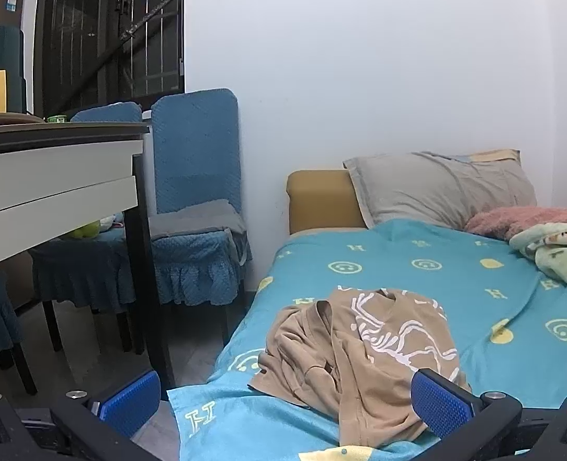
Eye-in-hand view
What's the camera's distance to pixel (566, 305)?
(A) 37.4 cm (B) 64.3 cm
B
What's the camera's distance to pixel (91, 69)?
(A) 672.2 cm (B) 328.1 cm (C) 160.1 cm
C
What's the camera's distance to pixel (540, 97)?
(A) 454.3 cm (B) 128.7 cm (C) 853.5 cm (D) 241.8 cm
B
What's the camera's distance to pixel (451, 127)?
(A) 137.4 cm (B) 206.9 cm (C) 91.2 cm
A
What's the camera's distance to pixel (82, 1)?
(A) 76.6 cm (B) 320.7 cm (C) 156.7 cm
C
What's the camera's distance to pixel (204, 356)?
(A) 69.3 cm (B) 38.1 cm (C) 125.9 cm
C
